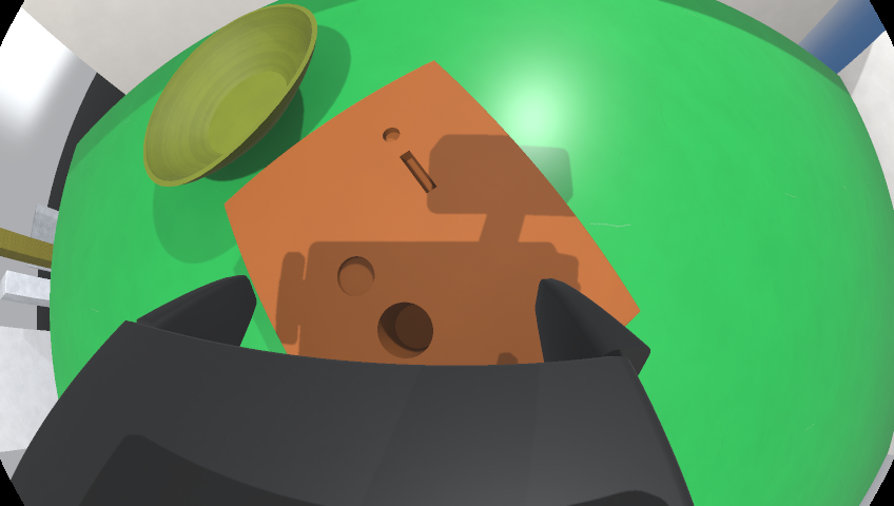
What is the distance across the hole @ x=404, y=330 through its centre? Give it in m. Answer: 0.023 m
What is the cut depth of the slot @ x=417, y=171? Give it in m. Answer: 0.007 m
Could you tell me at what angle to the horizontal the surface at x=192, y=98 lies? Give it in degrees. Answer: 45°
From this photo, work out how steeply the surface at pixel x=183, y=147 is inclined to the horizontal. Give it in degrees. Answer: 44°
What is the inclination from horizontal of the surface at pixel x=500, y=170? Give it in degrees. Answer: 0°
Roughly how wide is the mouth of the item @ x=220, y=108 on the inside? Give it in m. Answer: 0.156 m
